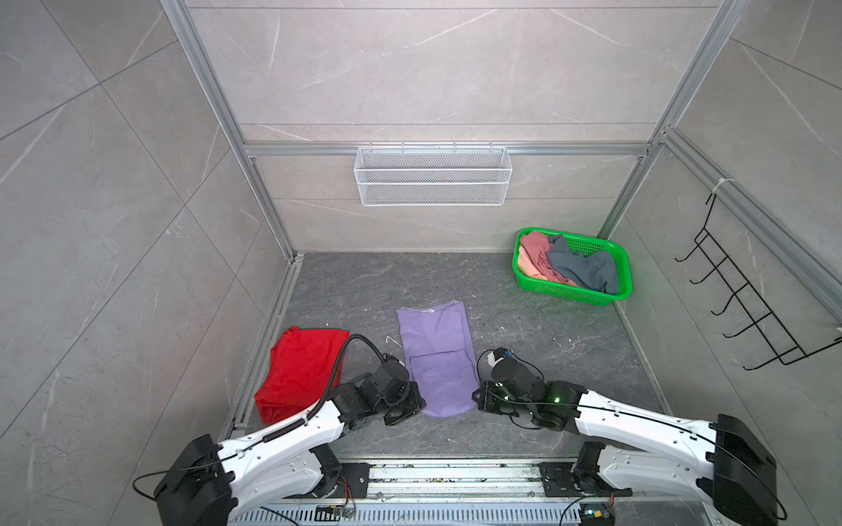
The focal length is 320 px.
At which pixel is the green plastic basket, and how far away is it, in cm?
(565, 266), 105.8 cm
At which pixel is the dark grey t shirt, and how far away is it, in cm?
(596, 270), 108.4 cm
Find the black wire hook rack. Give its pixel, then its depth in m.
(722, 261), 0.734 m
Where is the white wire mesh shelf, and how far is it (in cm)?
(382, 180), 89.5 cm
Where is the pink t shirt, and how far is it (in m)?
(533, 260), 1.060 m
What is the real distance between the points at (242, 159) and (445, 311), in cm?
75.7
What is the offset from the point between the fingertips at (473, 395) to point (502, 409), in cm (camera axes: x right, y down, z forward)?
4.6, -1.2, -11.3
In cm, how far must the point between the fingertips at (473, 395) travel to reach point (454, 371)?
13.3
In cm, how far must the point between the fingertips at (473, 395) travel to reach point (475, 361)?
14.5
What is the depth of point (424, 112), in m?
0.863
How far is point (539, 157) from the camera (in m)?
0.975
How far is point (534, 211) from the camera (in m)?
1.122
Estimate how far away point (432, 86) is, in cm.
81.6
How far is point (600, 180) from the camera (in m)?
1.035
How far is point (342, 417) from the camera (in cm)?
55.1
